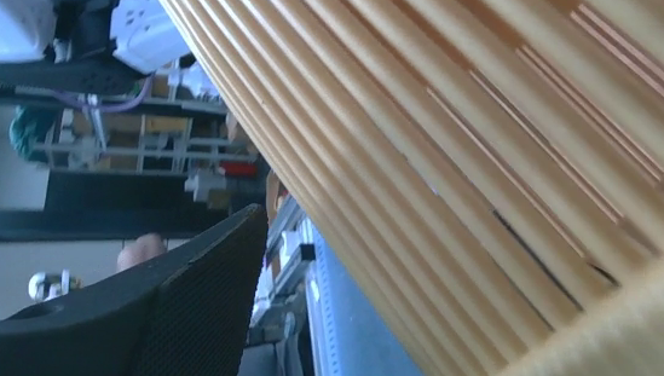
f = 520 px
Seen from the camera, point (288, 224) lies at a depth of 98.8 centimeters.
Measured from the camera, point (69, 213) is 439.7 centimeters away.
The camera is separated from point (68, 317) by 7.6 centimeters.
Comparing how far point (16, 254) and point (348, 308) are from the camera, the nearer is point (348, 308).
From the camera's viewpoint, the closer of point (81, 328) and point (122, 179) is point (81, 328).
